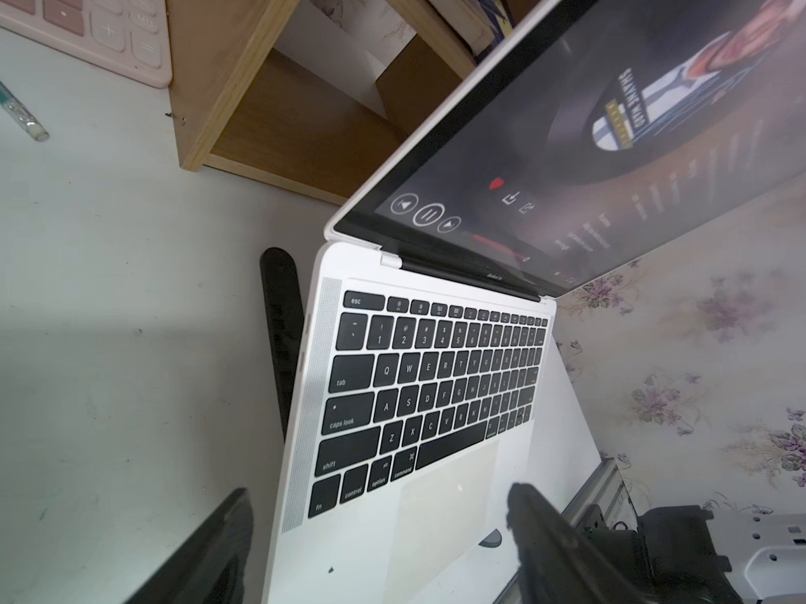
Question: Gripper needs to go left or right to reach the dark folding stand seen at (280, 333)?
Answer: left

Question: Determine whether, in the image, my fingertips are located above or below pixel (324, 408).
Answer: below

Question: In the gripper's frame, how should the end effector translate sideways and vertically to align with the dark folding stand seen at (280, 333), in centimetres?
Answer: left: 8 / down: 4

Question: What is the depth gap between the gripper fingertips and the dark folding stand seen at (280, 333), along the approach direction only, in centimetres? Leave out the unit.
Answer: 15

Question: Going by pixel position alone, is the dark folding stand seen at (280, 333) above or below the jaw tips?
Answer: above

